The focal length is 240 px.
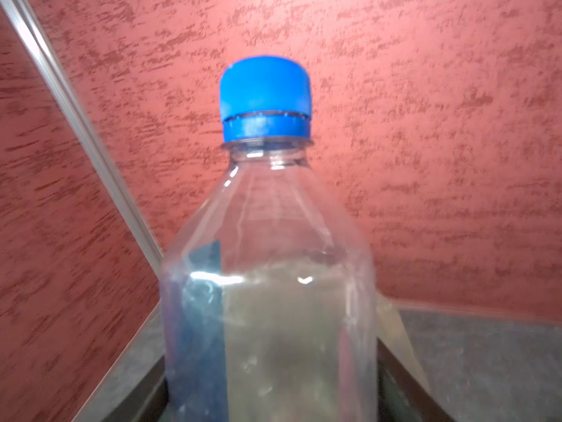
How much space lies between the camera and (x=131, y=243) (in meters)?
0.738

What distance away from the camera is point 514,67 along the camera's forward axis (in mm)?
338

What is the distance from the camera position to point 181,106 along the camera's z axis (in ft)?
1.587

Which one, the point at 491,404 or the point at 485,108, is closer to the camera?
the point at 485,108

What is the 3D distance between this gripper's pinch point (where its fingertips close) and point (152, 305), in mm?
882

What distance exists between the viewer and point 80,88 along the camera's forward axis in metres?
0.523

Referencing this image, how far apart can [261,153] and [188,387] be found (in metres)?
0.064

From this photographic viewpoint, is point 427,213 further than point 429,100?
Yes

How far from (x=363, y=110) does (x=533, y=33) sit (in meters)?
0.218

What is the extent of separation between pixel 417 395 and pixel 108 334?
0.851 meters

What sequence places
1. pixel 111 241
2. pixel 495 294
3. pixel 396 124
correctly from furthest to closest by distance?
pixel 111 241 → pixel 495 294 → pixel 396 124

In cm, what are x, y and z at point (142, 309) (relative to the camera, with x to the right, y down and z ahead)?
(-46.0, 30.5, 77.9)

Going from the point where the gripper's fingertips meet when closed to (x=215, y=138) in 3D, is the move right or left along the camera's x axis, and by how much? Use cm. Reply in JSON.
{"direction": "left", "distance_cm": 13.7}

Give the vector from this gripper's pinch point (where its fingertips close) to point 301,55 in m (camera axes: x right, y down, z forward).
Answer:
(0.037, -0.286, 0.288)

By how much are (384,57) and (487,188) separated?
0.288m

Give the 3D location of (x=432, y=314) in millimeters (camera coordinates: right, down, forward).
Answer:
(366, 235, 593)

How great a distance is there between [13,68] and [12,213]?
0.284 meters

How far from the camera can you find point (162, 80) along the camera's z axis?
463 mm

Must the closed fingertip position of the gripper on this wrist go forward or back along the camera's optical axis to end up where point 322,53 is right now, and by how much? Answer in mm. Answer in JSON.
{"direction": "forward", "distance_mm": 279}

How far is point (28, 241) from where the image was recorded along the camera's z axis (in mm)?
501

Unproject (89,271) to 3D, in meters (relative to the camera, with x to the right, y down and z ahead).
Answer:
(-0.512, 0.150, 0.618)

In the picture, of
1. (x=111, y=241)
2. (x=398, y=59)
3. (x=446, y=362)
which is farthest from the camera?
(x=111, y=241)

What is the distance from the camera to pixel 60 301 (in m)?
0.556

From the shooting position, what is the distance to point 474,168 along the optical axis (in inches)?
16.57

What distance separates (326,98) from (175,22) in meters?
0.292

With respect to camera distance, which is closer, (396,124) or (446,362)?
(396,124)

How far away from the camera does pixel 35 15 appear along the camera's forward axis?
1.495 feet
